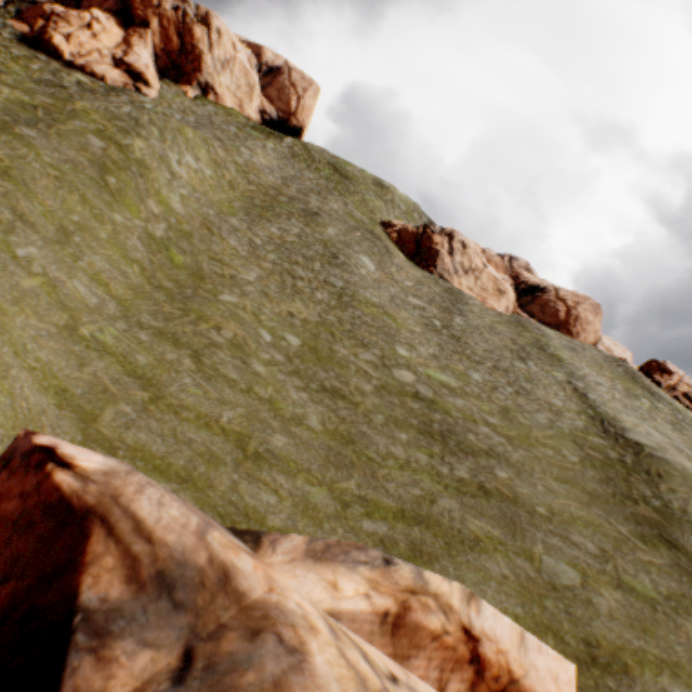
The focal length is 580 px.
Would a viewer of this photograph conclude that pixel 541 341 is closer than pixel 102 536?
No

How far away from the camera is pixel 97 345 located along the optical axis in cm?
1786

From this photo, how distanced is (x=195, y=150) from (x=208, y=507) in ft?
112

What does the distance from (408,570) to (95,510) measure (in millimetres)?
5270

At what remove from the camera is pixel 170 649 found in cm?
709

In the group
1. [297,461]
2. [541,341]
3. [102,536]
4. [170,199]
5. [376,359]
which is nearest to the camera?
[102,536]

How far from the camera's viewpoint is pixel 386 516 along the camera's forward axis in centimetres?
1688

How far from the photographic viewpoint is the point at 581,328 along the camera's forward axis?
55519 millimetres

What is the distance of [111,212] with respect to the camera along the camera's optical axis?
2605 centimetres

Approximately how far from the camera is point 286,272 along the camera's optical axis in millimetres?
34687

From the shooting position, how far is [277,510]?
49.6 ft

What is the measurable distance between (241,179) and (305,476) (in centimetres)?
3730

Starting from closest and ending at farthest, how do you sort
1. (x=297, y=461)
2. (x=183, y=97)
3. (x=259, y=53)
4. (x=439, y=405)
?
(x=297, y=461)
(x=439, y=405)
(x=183, y=97)
(x=259, y=53)

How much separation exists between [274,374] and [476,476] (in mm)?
8454

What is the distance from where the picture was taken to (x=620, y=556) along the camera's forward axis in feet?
60.2

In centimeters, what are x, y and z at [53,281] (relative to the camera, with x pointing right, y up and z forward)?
(-869, 203, 1855)

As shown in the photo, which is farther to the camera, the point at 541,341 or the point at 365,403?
the point at 541,341

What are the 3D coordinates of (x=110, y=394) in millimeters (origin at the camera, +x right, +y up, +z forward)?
(-6061, -1185, 16198)

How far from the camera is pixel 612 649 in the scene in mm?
13868

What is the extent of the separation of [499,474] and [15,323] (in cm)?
1612

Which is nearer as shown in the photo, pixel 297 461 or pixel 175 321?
pixel 297 461

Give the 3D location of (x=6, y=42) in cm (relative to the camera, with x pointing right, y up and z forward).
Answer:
(-3093, 2807, 5518)

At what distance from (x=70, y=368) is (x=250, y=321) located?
36.0ft
